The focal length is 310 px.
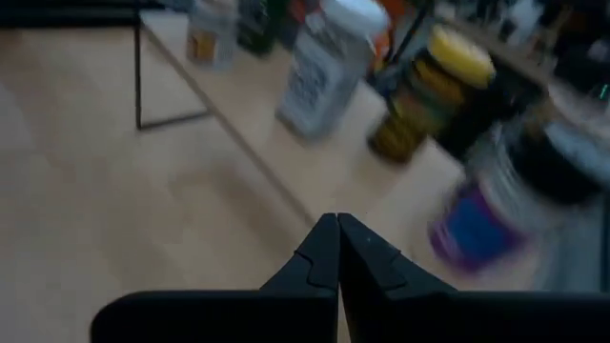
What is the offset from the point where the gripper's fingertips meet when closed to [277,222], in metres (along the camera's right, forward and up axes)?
(-0.048, 0.268, -0.043)

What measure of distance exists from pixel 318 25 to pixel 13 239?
0.311 metres

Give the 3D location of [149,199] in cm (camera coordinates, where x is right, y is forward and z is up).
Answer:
(-17.3, 33.4, -3.0)

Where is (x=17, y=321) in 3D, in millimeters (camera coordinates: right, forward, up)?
(-219, 231, -112)

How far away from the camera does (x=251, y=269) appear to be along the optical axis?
325 mm

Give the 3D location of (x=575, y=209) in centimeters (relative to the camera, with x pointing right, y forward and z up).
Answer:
(12.9, 14.8, -1.8)

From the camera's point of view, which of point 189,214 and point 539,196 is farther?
point 189,214

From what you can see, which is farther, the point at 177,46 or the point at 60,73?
the point at 60,73

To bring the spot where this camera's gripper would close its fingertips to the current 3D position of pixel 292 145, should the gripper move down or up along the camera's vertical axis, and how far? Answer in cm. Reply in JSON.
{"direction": "up", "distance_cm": 4.1}

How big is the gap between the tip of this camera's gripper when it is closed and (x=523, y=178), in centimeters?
10.6

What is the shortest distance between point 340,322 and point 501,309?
318mm

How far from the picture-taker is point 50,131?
34.6 cm

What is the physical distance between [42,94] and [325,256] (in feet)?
1.520

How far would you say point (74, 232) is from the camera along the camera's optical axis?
28.5 centimetres

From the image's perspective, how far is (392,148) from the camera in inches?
10.57

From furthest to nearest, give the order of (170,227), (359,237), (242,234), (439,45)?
(242,234) > (170,227) > (439,45) > (359,237)

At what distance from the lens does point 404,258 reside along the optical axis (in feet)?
0.234

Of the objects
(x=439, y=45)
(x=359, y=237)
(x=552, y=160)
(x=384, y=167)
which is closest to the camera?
(x=359, y=237)

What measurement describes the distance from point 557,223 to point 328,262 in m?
0.149

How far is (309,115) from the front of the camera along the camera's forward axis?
24.3cm

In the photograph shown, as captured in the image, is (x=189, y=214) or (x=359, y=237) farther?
(x=189, y=214)

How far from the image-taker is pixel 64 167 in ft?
1.062

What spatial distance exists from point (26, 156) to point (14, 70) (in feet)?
0.491

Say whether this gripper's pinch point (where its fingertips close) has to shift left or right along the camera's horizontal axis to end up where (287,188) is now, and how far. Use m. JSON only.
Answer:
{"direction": "left", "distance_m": 0.026}

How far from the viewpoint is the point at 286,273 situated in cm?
6.4

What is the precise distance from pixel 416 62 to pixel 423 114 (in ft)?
0.132

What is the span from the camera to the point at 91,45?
1.536 feet
